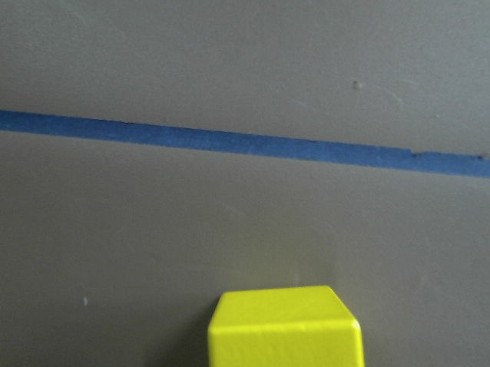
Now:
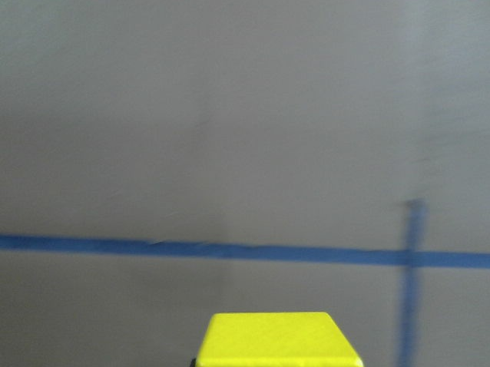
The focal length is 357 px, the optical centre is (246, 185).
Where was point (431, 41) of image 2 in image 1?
out of view
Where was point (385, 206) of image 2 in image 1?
out of view
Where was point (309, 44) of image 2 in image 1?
out of view
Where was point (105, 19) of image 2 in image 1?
out of view
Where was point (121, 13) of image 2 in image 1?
out of view
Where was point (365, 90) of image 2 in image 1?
out of view
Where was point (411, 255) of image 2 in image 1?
out of view
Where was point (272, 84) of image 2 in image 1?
out of view
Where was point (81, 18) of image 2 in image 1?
out of view
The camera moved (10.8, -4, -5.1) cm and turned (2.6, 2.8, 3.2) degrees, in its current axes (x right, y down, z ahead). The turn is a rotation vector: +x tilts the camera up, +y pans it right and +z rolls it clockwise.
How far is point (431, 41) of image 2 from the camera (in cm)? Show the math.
In image 1: out of view, so can't triangulate
Depth by eye ≈ 23.1 cm
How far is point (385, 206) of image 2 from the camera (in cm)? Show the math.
In image 1: out of view, so can't triangulate
Depth by eye ≈ 22.3 cm
